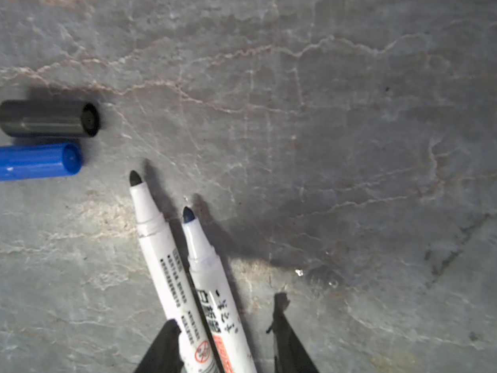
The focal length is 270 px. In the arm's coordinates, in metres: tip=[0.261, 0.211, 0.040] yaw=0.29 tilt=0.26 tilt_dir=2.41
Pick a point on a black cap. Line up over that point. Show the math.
Black cap: pixel (49, 118)
Going straight down, the gripper lands at: (228, 300)
Gap right in the image ≈ -0.068 m
Gap up in the image ≈ 0.068 m
Image right, in the arm's axes = (cos(yaw), sin(yaw)) = (cos(0.29), sin(0.29)) = (0.958, 0.286)
Image up, in the arm's axes = (-sin(yaw), cos(yaw)) = (-0.286, 0.958)
Move = gap right * image right + gap up * image up = -0.068 * (0.958, 0.286) + 0.068 * (-0.286, 0.958) = (-0.085, 0.046) m
New position = tip + move = (0.261, 0.211) + (-0.085, 0.046) = (0.176, 0.257) m
Distance to move = sqrt((-0.085)^2 + 0.046^2) = 0.097 m
Already lined up (within 0.02 m)? 0.097 >= 0.02, so no
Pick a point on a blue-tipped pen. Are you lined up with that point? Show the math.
Blue-tipped pen: pixel (212, 282)
Going straight down, the gripper lands at: (228, 300)
Gap right in the image ≈ -0.007 m
Gap up in the image ≈ 0.008 m
Image right, in the arm's axes = (cos(yaw), sin(yaw)) = (cos(0.29), sin(0.29)) = (0.958, 0.286)
Image up, in the arm's axes = (-sin(yaw), cos(yaw)) = (-0.286, 0.958)
Move = gap right * image right + gap up * image up = -0.007 * (0.958, 0.286) + 0.008 * (-0.286, 0.958) = (-0.009, 0.006) m
New position = tip + move = (0.261, 0.211) + (-0.009, 0.006) = (0.252, 0.217) m
Distance to move = sqrt((-0.009)^2 + 0.006^2) = 0.011 m
Lined up (within 0.02 m)? 0.011 < 0.02, so yes
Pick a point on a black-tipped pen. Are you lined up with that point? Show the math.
Black-tipped pen: pixel (168, 274)
Going straight down, the gripper lands at: (228, 300)
Gap right in the image ≈ -0.025 m
Gap up in the image ≈ 0.011 m
Image right, in the arm's axes = (cos(yaw), sin(yaw)) = (cos(0.29), sin(0.29)) = (0.958, 0.286)
Image up, in the arm's axes = (-sin(yaw), cos(yaw)) = (-0.286, 0.958)
Move = gap right * image right + gap up * image up = -0.025 * (0.958, 0.286) + 0.011 * (-0.286, 0.958) = (-0.027, 0.003) m
New position = tip + move = (0.261, 0.211) + (-0.027, 0.003) = (0.234, 0.214) m
Distance to move = sqrt((-0.027)^2 + 0.003^2) = 0.027 m
Lined up (within 0.02 m)? 0.027 >= 0.02, so no
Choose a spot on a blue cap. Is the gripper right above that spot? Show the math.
Blue cap: pixel (33, 161)
Going straight down, the gripper lands at: (228, 300)
Gap right in the image ≈ -0.078 m
Gap up in the image ≈ 0.054 m
Image right, in the arm's axes = (cos(yaw), sin(yaw)) = (cos(0.29), sin(0.29)) = (0.958, 0.286)
Image up, in the arm's axes = (-sin(yaw), cos(yaw)) = (-0.286, 0.958)
Move = gap right * image right + gap up * image up = -0.078 * (0.958, 0.286) + 0.054 * (-0.286, 0.958) = (-0.090, 0.029) m
New position = tip + move = (0.261, 0.211) + (-0.090, 0.029) = (0.171, 0.240) m
Distance to move = sqrt((-0.090)^2 + 0.029^2) = 0.095 m
Lined up (within 0.02 m)? 0.095 >= 0.02, so no
